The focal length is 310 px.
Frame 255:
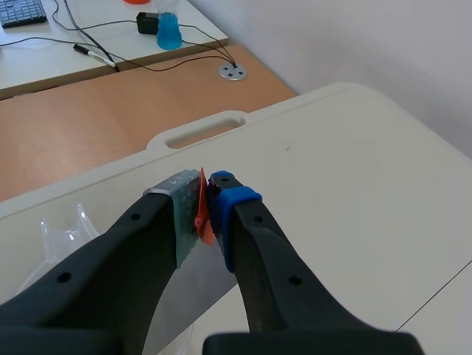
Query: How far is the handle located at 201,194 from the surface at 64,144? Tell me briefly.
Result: That's roughly 584 millimetres.
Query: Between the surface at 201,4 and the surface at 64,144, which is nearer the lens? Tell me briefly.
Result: Pretty sure it's the surface at 64,144.
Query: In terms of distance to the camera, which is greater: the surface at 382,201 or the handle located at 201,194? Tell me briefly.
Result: the surface at 382,201
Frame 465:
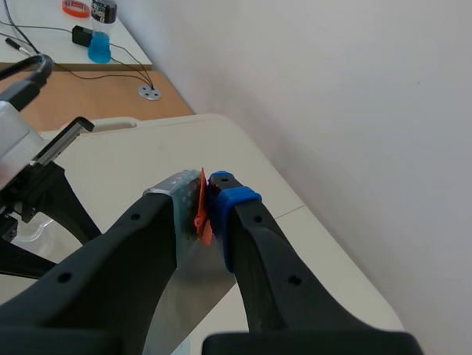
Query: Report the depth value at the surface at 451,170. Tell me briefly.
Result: That's 507 millimetres.
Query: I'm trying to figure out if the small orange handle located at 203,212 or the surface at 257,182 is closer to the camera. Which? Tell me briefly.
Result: The nearer one is the small orange handle located at 203,212.
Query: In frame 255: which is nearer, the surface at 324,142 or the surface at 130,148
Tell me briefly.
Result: The surface at 324,142 is nearer.
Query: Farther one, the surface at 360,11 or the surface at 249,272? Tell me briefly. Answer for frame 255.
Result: Farther: the surface at 360,11
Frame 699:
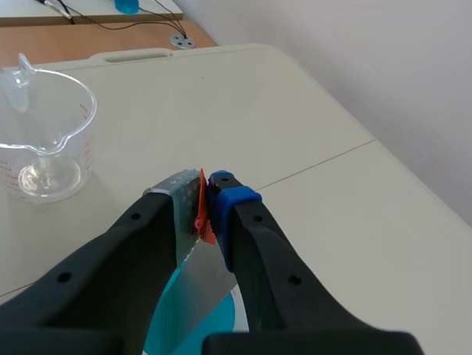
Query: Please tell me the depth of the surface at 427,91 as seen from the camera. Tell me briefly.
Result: Somewhere near 520 millimetres.
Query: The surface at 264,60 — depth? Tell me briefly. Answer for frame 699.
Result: About 525 millimetres from the camera.
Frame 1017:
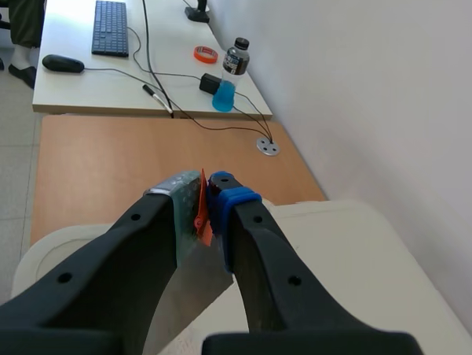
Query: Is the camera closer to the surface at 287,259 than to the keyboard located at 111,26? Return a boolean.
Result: true
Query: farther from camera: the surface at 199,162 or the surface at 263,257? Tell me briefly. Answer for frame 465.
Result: The surface at 199,162 is deeper.
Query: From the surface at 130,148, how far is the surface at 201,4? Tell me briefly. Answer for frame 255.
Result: About 644 millimetres, straight-line.
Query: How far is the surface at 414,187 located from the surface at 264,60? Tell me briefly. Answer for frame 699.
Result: Just about 309 millimetres.
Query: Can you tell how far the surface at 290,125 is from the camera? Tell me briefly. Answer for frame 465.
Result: About 730 millimetres from the camera.
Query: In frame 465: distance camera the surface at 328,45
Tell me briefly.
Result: That's 616 millimetres.
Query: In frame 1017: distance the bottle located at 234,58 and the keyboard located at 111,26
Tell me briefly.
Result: Looks like 542 millimetres.
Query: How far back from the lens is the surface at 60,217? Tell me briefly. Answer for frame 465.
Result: The surface at 60,217 sits about 199 millimetres away.
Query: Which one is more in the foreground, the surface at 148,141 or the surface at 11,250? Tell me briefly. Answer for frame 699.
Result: I'd say the surface at 11,250.
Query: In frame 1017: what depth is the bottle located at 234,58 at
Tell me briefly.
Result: Around 836 millimetres.
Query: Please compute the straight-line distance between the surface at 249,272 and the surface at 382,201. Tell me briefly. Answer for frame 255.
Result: ~285 millimetres
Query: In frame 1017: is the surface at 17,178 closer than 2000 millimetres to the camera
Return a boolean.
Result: true
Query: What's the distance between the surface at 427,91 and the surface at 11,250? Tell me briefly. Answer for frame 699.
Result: roughly 614 millimetres
